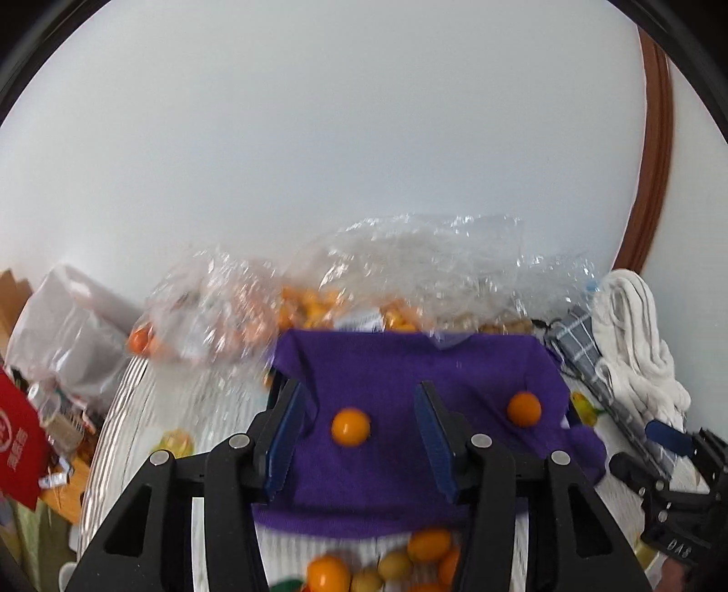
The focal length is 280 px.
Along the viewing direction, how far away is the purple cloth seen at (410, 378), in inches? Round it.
12
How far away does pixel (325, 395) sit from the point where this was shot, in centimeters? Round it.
28
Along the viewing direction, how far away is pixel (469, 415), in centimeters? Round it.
27
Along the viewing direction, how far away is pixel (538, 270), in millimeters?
329
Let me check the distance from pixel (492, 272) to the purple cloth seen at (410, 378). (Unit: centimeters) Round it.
18
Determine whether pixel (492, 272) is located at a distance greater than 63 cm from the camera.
no
